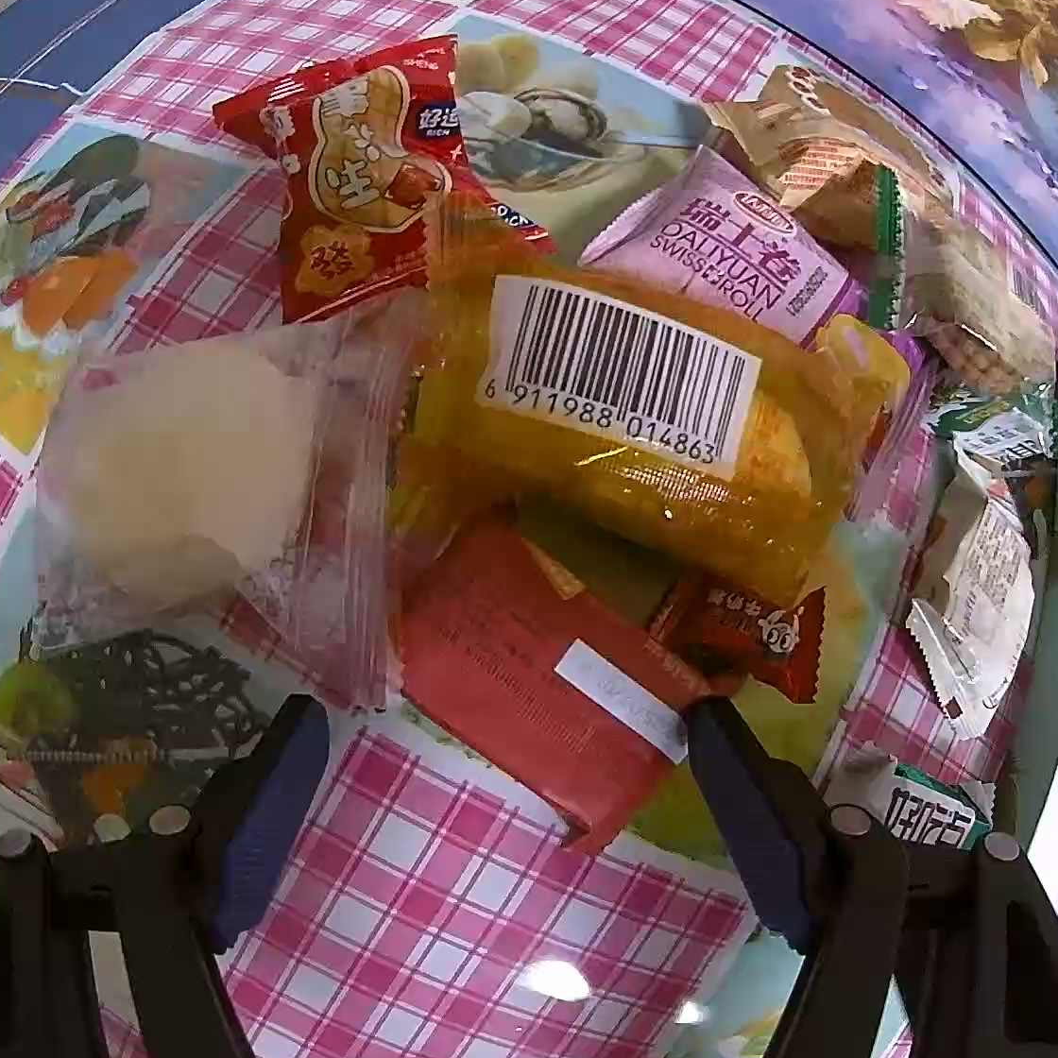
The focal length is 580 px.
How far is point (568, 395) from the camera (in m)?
0.097
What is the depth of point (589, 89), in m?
0.165
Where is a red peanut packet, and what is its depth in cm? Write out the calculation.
Location: (514, 655)
Edges: (480, 752), (605, 605)
Apparent size = √((605 - 480)² + (752 - 605)²) = 193 px
True size ≈ 4.5 cm
Distance from the camera = focal length × true size / apparent size = 580 × 4.5 / 193 = 13.5 cm
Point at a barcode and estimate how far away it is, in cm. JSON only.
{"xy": [613, 369], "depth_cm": 9.5}
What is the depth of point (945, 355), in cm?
12.1
